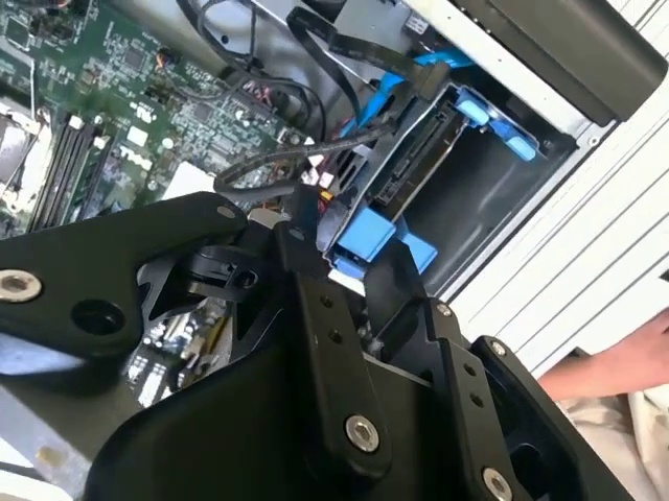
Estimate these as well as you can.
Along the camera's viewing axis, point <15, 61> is 307mm out.
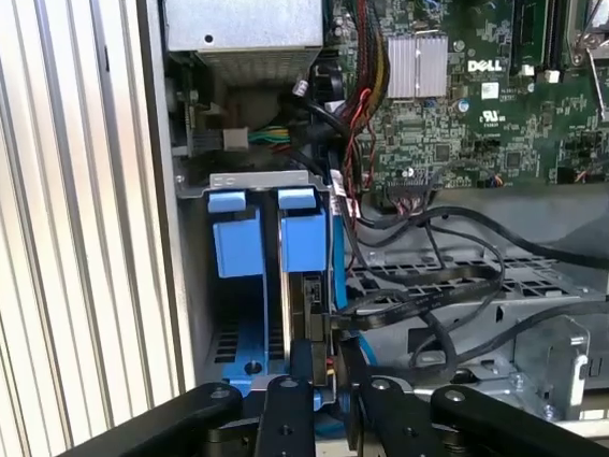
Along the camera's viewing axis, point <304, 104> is 257mm out.
